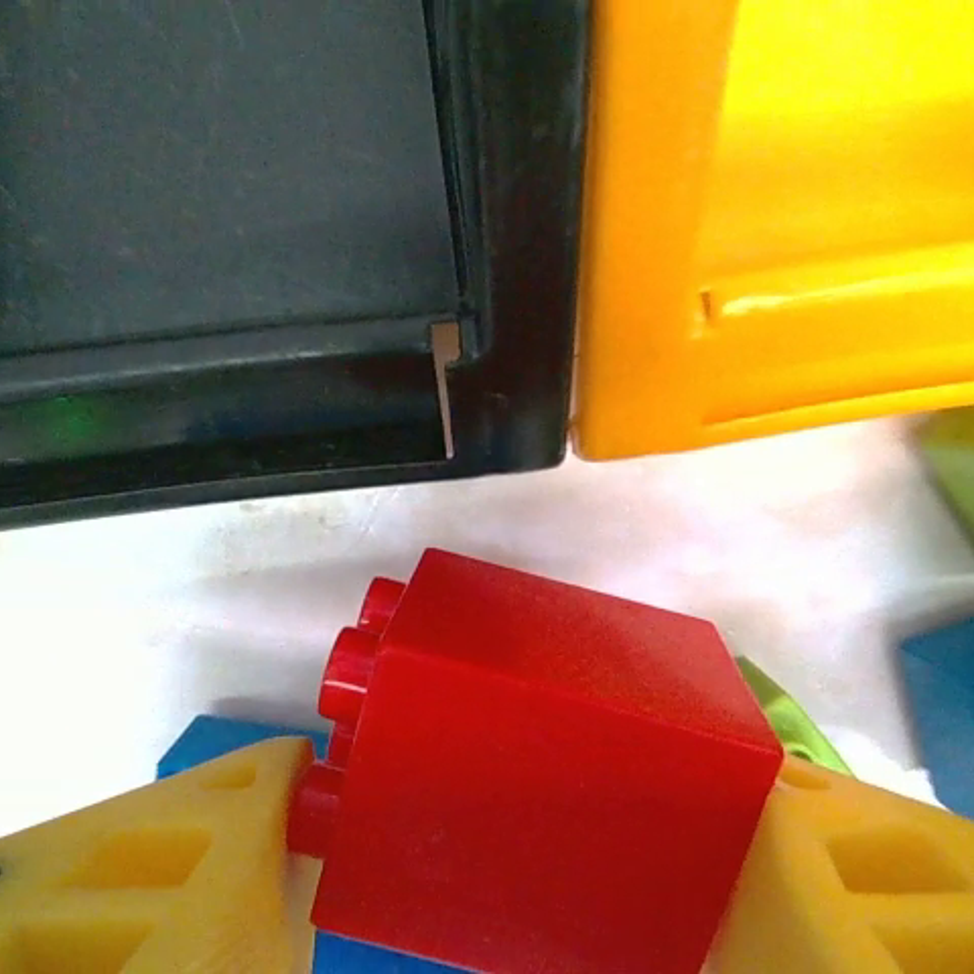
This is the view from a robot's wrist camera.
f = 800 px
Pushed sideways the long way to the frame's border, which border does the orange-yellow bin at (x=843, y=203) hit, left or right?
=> left
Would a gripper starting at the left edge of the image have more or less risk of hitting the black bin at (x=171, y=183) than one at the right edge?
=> more
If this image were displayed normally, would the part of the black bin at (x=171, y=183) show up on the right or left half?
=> left
